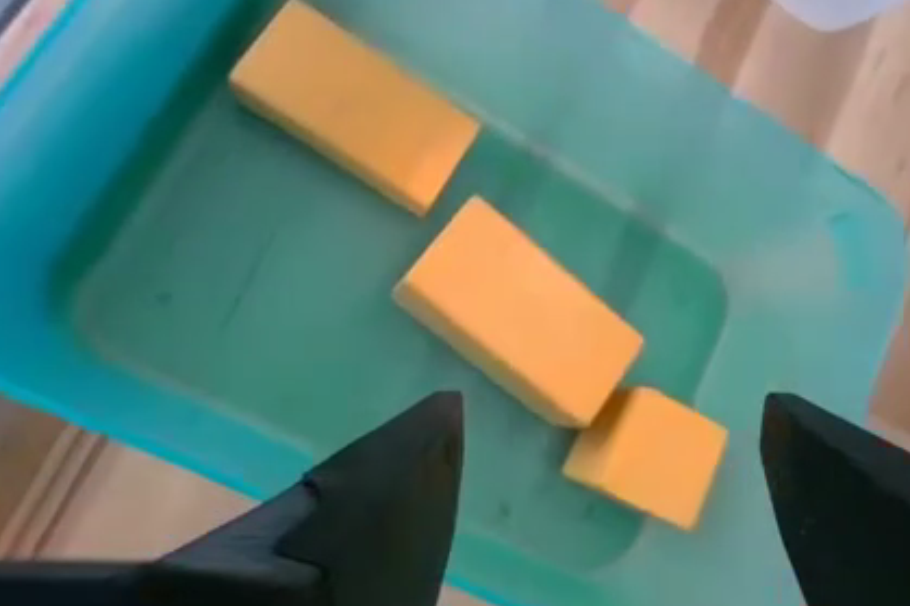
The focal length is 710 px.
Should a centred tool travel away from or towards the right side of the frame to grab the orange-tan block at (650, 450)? Towards
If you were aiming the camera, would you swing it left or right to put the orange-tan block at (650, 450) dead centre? Right
